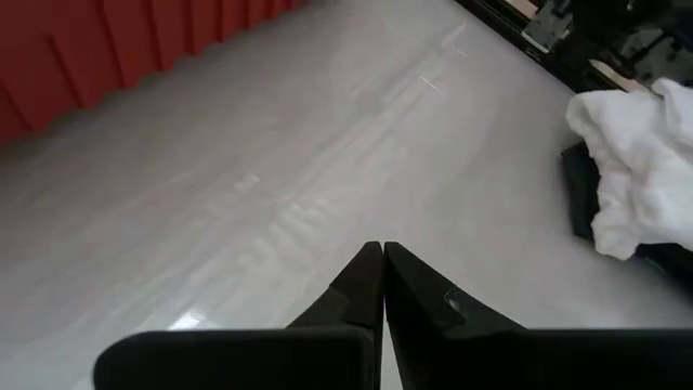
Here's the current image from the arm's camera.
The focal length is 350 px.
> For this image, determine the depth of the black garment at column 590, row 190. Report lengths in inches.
15.4 in
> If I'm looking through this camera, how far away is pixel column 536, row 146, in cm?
43.7 cm
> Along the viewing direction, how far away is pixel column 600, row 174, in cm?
38.2 cm
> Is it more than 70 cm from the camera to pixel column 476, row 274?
no
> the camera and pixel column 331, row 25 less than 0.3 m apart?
no
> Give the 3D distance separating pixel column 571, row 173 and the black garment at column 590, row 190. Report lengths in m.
0.032 m
